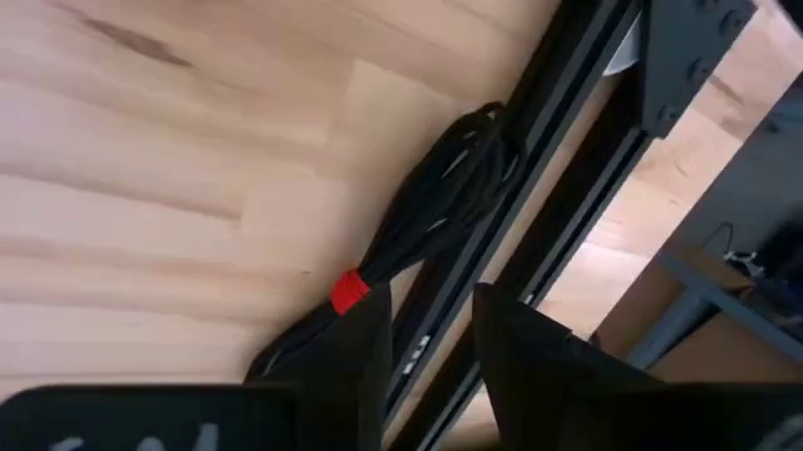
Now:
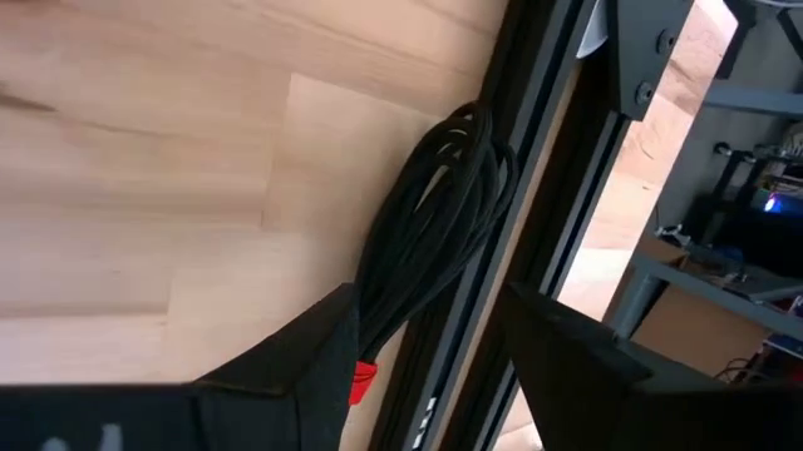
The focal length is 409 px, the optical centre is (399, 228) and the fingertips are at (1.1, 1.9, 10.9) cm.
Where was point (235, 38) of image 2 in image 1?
[319, 28]
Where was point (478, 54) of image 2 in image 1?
[516, 59]
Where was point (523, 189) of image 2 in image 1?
[534, 181]
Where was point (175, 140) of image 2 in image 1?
[266, 98]
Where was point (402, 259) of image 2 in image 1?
[418, 216]
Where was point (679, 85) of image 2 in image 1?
[728, 109]
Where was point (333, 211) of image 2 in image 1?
[372, 168]
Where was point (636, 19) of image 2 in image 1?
[669, 47]
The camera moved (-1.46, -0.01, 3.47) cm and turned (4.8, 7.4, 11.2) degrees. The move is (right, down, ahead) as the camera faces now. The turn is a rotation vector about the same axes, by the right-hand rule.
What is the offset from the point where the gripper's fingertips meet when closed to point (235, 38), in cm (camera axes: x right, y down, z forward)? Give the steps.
Same point in image 1: (319, 28)
Lens distortion: small
Corrected for the turn = (319, 28) rotated by (-4.8, -7.4, -11.2) degrees = (232, 86)
Parallax in y = 86 − 38 = 48 px
Pixels from centre = 86 − 228 = -142 px
Depth = (focal length × move down − pixels from centre × move ahead) ÷ parallax = (409 × (-0.01) − (-142) × 3.47) ÷ 48 = (-4.09 − (-492.74)) ÷ 48 = 488.65 ÷ 48 = 10.2 cm
Right of the camera = (x − centre x) × depth ÷ focal length = (235 − 399) × 10.2 ÷ 409 = -4.1 cm
Down from the camera = (y − centre y) × depth ÷ focal length = (38 − 228) × 10.2 ÷ 409 = -4.7 cm
From the fingertips = (right, down, depth) − fingertips = (-4.1, -4.7, 10.2) − (1.1, 1.9, 10.9) = (-5.2, -6.6, -0.7) cm
Between the fingers? no
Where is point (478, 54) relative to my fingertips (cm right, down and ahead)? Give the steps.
Same point in image 1: (516, 59)
Lens distortion: small
Corrected for the turn = (516, 59) rotated by (-4.8, -7.4, -11.2) degrees = (429, 88)
Parallax in x = 429 − 478 = -49 px
Pixels from centre = 429 − 399 = 30 px
Depth = (focal length × move right − pixels from centre × move ahead) ÷ parallax = (409 × (-1.46) − 30 × 3.47) ÷ (-49) = (-597.14 − 104.1) ÷ (-49) = -701.24 ÷ (-49) = 14.3 cm
Right of the camera = (x − centre x) × depth ÷ focal length = (478 − 399) × 14.3 ÷ 409 = 2.8 cm
Down from the camera = (y − centre y) × depth ÷ focal length = (54 − 228) × 14.3 ÷ 409 = -6.1 cm
From the fingertips = (right, down, depth) − fingertips = (2.8, -6.1, 14.3) − (1.1, 1.9, 10.9) = (1.7, -8.0, 3.4) cm
Between the fingers? no
